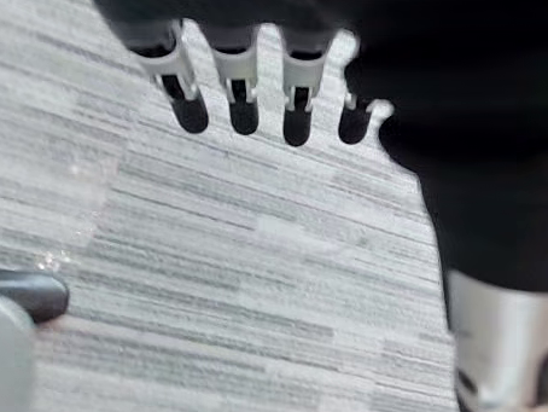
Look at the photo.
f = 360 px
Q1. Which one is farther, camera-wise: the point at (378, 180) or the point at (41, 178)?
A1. point at (378, 180)

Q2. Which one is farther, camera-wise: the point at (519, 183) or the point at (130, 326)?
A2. point at (130, 326)

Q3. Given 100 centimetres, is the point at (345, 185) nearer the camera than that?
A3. yep

